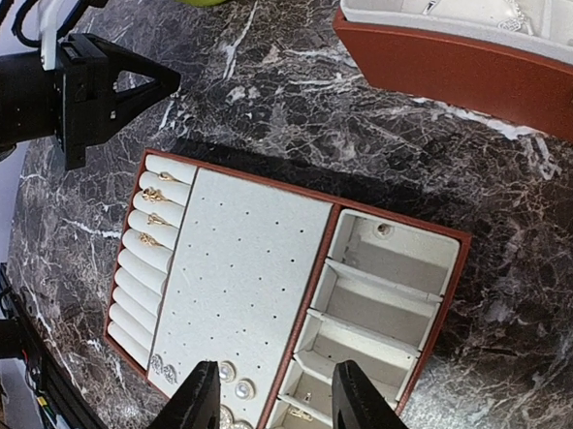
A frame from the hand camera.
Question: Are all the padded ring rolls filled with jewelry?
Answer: No, some are empty.

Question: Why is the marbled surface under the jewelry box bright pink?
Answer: It isn't pink; it's dark with pale veins.

Question: Tell me how far into the scene the cream-lined red-brown tray at column 255, row 256 sits, measured from the camera.
Answer: 16.5 centimeters

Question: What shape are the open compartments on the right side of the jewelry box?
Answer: They are rectangular.

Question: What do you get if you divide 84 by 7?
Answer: Dividing 84 by 7 gives 12.

